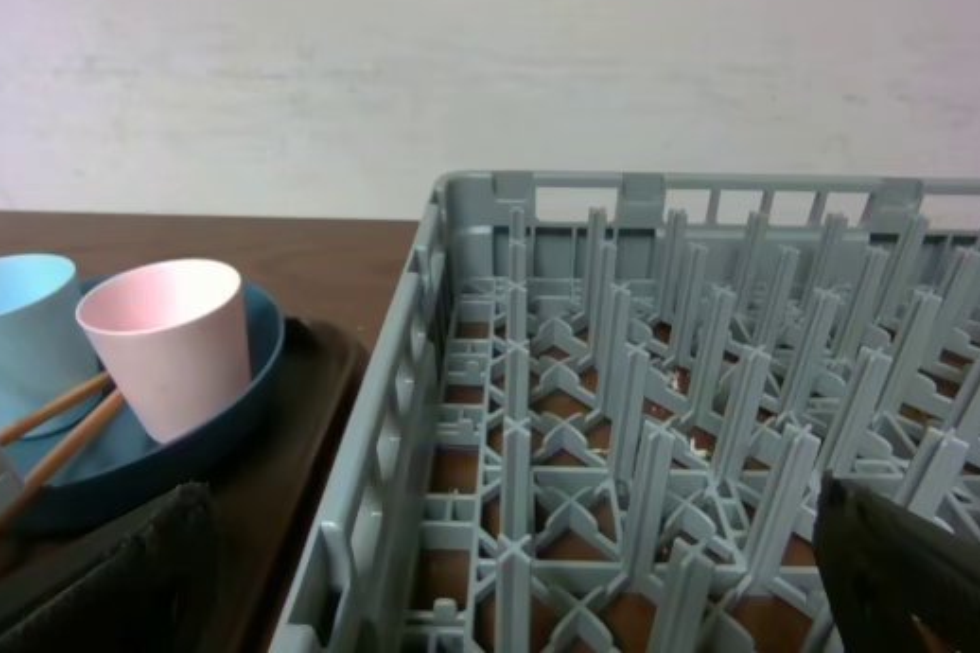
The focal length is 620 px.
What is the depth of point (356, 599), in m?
0.193
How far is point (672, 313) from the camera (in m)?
0.444
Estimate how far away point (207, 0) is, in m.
0.524
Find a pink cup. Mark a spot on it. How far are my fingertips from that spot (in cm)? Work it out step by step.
Where the fingertips would meet: pixel (501, 535), depth: about 9.5 cm
Pink cup: pixel (161, 296), depth: about 33.2 cm
Forward = object depth - fingertip depth = 33.2 - 9.5 = 23.7 cm
Right of the fingertips: about -18.5 cm
Down from the fingertips: about -4.2 cm
Straight-line distance = sqrt(forward^2 + right^2 + down^2) = sqrt(23.7^2 + (-18.5)^2 + (-4.2)^2) = 30.4 cm
